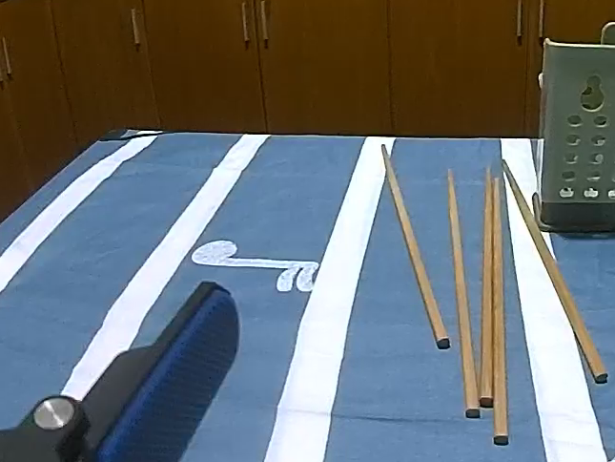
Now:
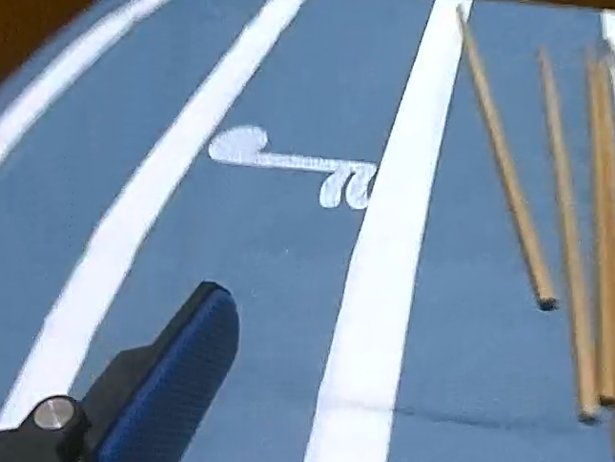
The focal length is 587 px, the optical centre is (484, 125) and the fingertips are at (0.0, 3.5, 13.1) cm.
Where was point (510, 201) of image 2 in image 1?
[417, 280]
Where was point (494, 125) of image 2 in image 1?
[407, 230]
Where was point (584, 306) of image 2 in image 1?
[471, 344]
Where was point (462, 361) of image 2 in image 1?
[381, 382]
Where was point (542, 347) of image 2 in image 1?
[439, 371]
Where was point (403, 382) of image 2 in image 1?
[338, 397]
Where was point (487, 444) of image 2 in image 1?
[399, 433]
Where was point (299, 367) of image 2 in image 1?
[264, 390]
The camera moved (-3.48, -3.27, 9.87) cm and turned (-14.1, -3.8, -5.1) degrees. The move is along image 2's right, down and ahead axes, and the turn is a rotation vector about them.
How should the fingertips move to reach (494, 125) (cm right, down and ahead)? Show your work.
In image 1: (407, 230)
Lens distortion: small
Without the rotation = (407, 230) rotated by (14.1, 3.8, 5.1) degrees = (445, 79)
Shift in x = 445 - 494 = -49 px
Pixels from centre = 445 - 484 = -39 px
Depth = (focal length * move right - pixels from centre * move ahead) / shift = (587 * (-3.48) - (-39) * 9.87) / (-49) = (-2042.76 - (-384.93)) / (-49) = -1657.83 / (-49) = 33.8 cm
Right of the camera = (x - centre x) * depth / focal length = (494 - 484) * 33.8 / 587 = 0.6 cm
Down from the camera = (y - centre y) * depth / focal length = (125 - 125) * 33.8 / 587 = 0.0 cm
From the fingertips = (right, down, depth) - fingertips = (0.6, 0.0, 33.8) - (0.0, 3.5, 13.1) = (0.6, -3.5, 20.7) cm
Between the fingers? no
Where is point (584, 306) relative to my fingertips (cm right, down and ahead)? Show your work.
In image 1: (471, 344)
Lens distortion: small
Without the rotation = (471, 344) rotated by (14.1, 3.8, 5.1) degrees = (498, 190)
Shift in y = 190 - 306 = -116 px
Pixels from centre = 190 - 125 = 65 px
Depth = (focal length * move down - pixels from centre * move ahead) / shift = (587 * (-3.27) - 65 * 9.87) / (-116) = (-1919.49 - 641.55) / (-116) = -2561.04 / (-116) = 22.1 cm
Right of the camera ~ 3.9 cm
Down from the camera ~ 7.1 cm
From the fingertips = (right, down, depth) - fingertips = (3.9, 7.1, 22.1) - (0.0, 3.5, 13.1) = (3.9, 3.6, 9.0) cm
Between the fingers? no
